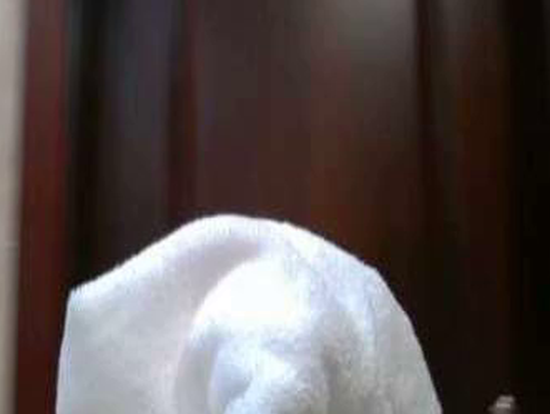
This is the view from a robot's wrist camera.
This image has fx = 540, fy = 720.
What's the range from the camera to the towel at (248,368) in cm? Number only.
18.6
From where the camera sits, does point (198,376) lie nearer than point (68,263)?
yes
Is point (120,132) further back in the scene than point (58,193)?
yes
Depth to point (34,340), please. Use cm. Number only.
67.9
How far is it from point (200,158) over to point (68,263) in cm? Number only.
24.3
